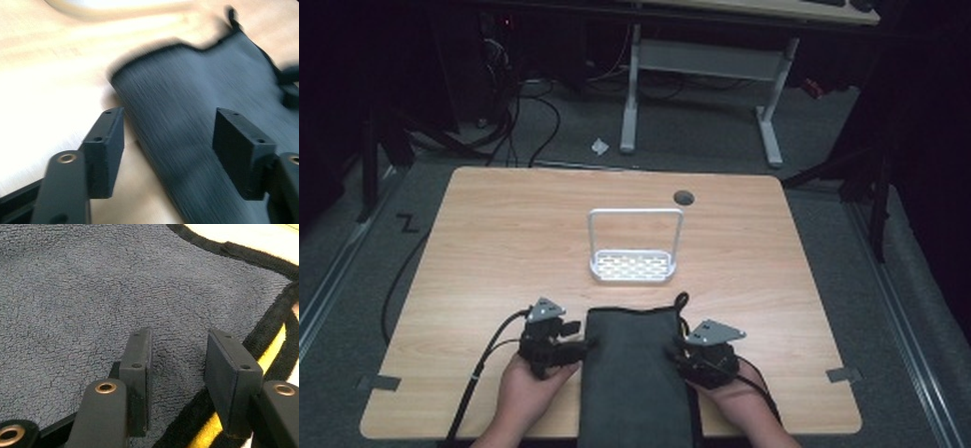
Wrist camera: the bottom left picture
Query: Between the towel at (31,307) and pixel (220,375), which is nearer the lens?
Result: pixel (220,375)
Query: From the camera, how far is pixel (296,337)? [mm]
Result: 113 millimetres
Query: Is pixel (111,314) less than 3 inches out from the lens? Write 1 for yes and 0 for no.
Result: 0
